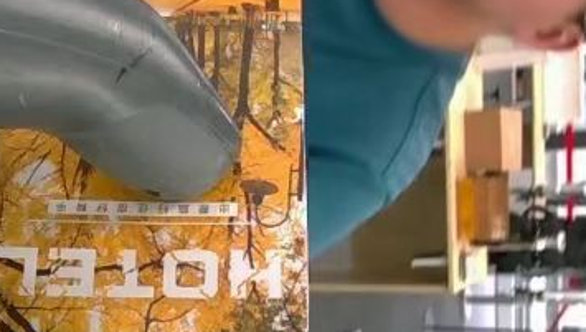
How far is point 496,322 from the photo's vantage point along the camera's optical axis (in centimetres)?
545.3

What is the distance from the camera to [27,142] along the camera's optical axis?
0.407 ft

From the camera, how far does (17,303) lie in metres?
0.115

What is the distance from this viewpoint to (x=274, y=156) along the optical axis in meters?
0.127

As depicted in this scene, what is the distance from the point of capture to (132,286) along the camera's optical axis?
117 mm

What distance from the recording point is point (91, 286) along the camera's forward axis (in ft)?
0.382

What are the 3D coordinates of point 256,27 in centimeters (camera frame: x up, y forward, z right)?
(2.5, 13.5, -0.7)

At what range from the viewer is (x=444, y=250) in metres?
2.451

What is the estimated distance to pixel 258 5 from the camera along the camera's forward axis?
0.449ft

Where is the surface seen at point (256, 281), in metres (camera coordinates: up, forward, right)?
(-0.020, 0.120, -0.006)

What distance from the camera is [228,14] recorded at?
13.5 cm
